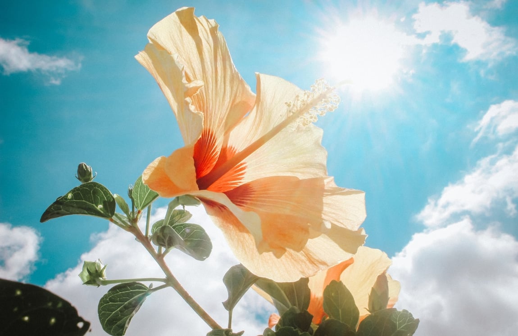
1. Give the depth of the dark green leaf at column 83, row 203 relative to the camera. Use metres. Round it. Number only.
0.25
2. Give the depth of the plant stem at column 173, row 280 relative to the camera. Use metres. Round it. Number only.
0.24
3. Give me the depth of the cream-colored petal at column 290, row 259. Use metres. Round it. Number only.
0.22
